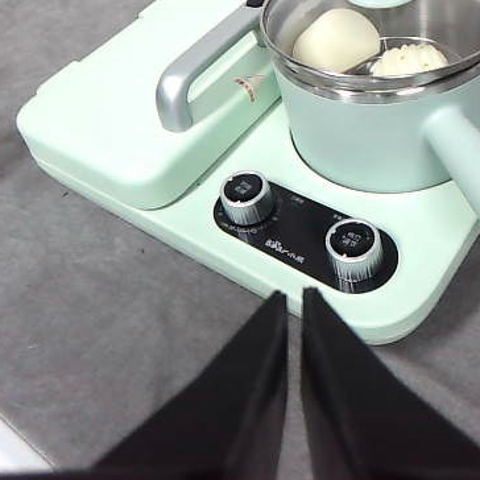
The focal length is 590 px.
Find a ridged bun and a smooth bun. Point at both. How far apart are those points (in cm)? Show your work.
Ridged bun: pixel (409, 58), depth ≈ 38.8 cm
Smooth bun: pixel (336, 41), depth ≈ 40.6 cm
Difference in the image plane ≈ 4.8 cm
Depth difference = 40.6 − 38.8 = 1.8 cm
Total distance = √(difference in the image plane² + depth difference²) = √(4.8² + 1.8²) = 5.1 cm
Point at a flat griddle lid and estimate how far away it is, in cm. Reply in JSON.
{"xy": [143, 104], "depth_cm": 44.6}
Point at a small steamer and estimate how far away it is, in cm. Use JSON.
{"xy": [387, 110], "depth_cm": 34.2}
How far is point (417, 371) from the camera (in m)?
0.365
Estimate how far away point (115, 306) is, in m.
0.433
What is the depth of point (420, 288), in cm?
34.3
